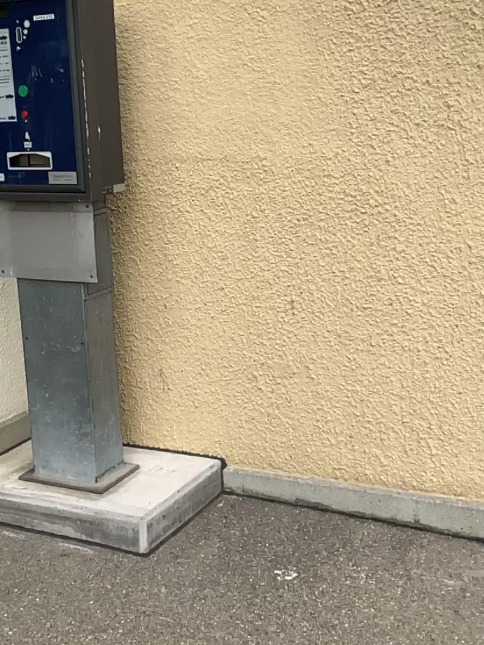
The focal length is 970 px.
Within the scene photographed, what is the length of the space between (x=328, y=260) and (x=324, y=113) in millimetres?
465

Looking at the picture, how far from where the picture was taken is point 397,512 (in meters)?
3.24

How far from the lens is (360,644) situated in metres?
2.60

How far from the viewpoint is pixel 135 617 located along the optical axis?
107 inches

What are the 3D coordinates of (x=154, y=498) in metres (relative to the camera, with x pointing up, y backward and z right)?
(-0.58, -3.20, -0.29)

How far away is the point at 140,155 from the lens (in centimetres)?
337

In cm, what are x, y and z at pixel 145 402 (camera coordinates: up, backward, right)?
(-30, -359, -36)

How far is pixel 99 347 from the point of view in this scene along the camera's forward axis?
11.4 feet

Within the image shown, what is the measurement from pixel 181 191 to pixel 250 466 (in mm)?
996

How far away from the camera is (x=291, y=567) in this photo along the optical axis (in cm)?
301

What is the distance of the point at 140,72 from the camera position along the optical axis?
329cm

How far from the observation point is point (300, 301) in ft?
10.6

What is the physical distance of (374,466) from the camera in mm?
3272

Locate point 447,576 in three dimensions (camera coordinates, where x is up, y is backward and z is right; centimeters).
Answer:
(-75, -295, 61)
